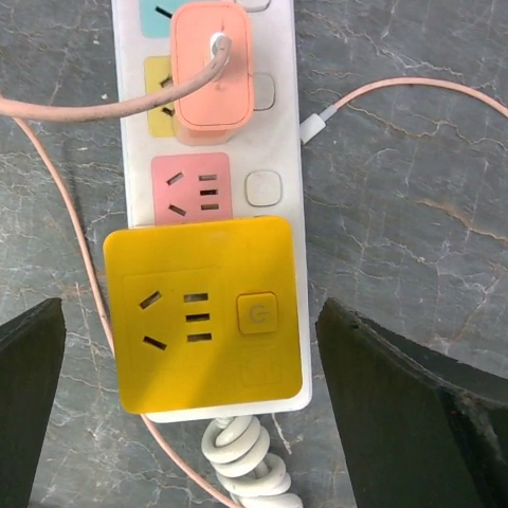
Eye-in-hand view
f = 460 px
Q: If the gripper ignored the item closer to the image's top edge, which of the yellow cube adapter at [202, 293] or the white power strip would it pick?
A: the yellow cube adapter
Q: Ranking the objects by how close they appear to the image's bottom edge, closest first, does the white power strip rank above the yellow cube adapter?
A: no
